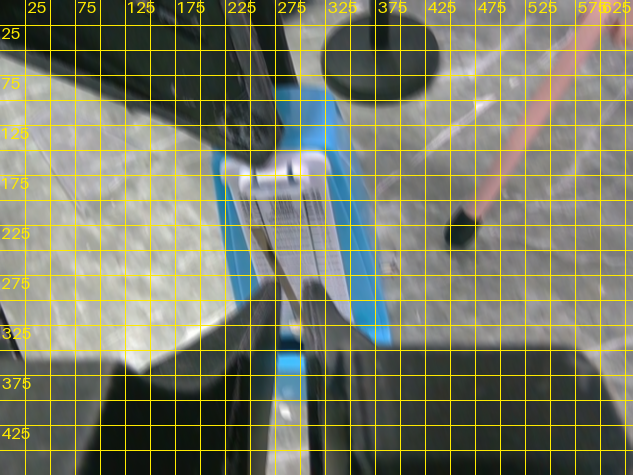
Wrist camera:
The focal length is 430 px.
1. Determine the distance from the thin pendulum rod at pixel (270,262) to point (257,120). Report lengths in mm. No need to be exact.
59 mm
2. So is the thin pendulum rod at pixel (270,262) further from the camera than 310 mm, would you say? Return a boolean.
False
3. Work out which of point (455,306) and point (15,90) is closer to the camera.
Point (455,306)
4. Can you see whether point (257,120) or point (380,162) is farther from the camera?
Point (380,162)
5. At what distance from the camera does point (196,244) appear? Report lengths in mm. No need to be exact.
344 mm
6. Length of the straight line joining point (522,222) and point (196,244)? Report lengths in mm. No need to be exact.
251 mm
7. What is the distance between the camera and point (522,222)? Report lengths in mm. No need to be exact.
319 mm
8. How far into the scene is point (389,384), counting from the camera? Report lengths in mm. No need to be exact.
33 mm
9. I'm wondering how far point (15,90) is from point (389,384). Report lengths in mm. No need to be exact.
571 mm
